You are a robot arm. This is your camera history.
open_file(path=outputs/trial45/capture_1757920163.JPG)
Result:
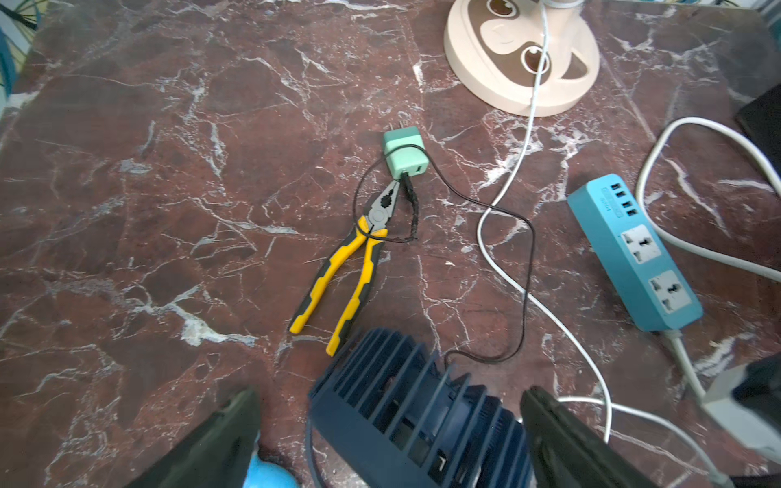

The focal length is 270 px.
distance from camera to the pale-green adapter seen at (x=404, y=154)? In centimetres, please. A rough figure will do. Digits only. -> 30
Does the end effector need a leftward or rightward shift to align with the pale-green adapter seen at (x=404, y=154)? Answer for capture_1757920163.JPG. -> right
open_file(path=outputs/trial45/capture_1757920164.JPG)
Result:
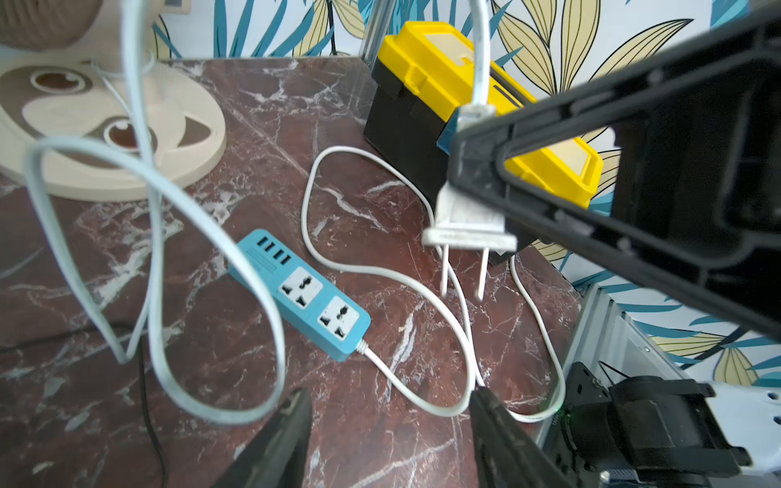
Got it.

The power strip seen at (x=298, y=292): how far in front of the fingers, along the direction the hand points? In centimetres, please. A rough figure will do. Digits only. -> 17
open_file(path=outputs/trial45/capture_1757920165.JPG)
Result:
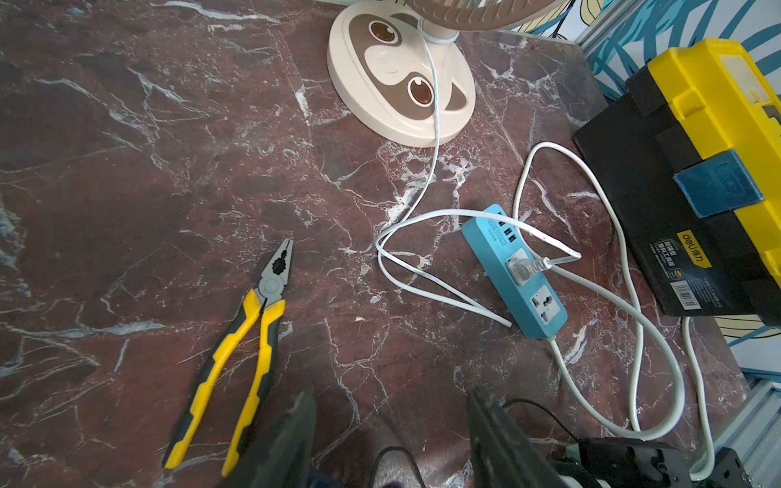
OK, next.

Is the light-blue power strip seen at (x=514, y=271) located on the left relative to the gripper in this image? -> no
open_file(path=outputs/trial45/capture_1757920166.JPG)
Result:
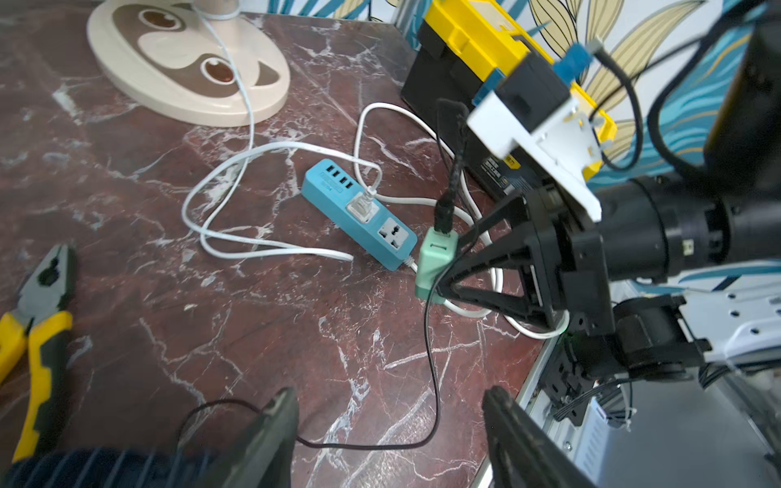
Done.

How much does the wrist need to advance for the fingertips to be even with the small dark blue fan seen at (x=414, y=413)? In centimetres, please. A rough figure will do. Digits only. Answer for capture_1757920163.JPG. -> 2
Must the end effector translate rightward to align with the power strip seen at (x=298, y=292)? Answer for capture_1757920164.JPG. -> no
